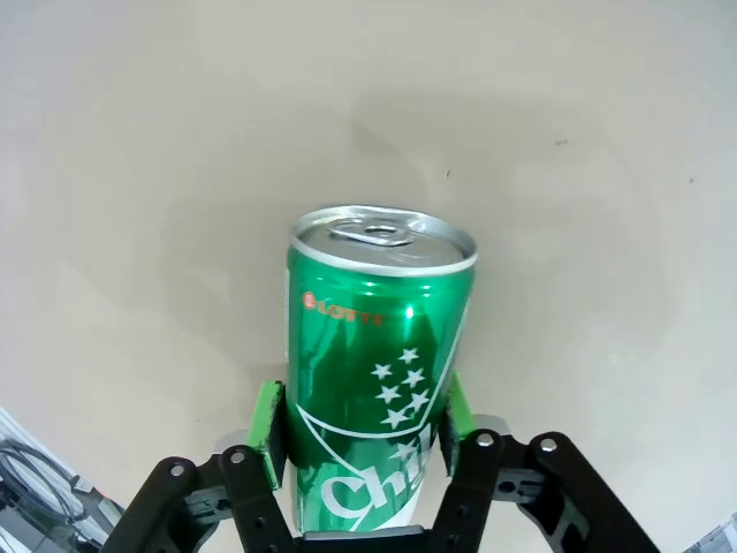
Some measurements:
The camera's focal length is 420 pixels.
**Question:** Find which of the spot at pixel (620, 260) and the can at (374, 386) lies farther from the camera.
**Answer:** the spot at pixel (620, 260)

**Question:** How much greater is the camera distance to the spot at pixel (65, 498) than to the spot at pixel (567, 326) in centimetres?
**Answer:** 32.3 centimetres

**Question:** Any idea how far the spot at pixel (506, 74) is from the spot at pixel (448, 84) in centimetres?
**Answer:** 1.9 centimetres

**Question:** depth of the spot at pixel (506, 74)
In centimetres, please.
**Answer:** 11.0 centimetres

**Question:** Please give distance of the spot at pixel (83, 114) from the can at (374, 386). In centimetres, please.
**Answer:** 14.3 centimetres

**Question:** How far away does the spot at pixel (448, 84) sit from the point where this was shot in centimetres?
**Answer:** 11.3 centimetres

**Question:** Please report the distance between the lens and the spot at pixel (83, 114). In centimetres, please.
**Answer:** 12.1 centimetres

**Question:** please estimate depth for the spot at pixel (228, 32)
In centimetres, please.
**Answer:** 10.9 centimetres

